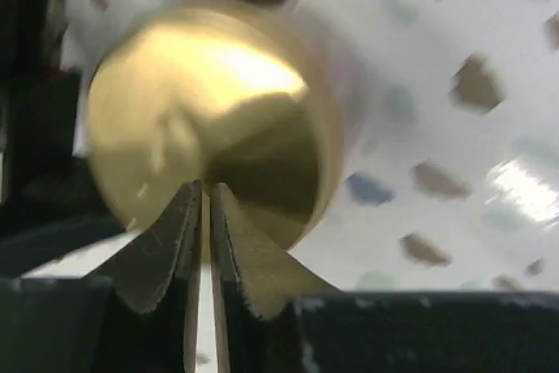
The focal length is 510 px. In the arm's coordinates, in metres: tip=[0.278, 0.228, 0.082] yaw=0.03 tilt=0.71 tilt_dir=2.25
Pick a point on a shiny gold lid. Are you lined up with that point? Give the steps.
Shiny gold lid: pixel (214, 97)
Where the gripper would land, going straight down: (286, 124)
Error right in the picture ~ 0.001 m
Error up in the picture ~ 0.027 m
Picture right, in the arm's axes = (cos(yaw), sin(yaw)) = (cos(0.03), sin(0.03)) = (1.000, 0.030)
Picture up, in the arm's axes = (-sin(yaw), cos(yaw)) = (-0.030, 1.000)
Move = error right * picture right + error up * picture up = 0.001 * (1.000, 0.030) + 0.027 * (-0.030, 1.000) = (0.000, 0.027) m
New position = tip + move = (0.278, 0.228) + (0.000, 0.027) = (0.278, 0.255) m
Distance to move = sqrt(0.000**2 + 0.027**2) = 0.027 m
Lined up (within 0.02 m)? 0.027 >= 0.02, so no
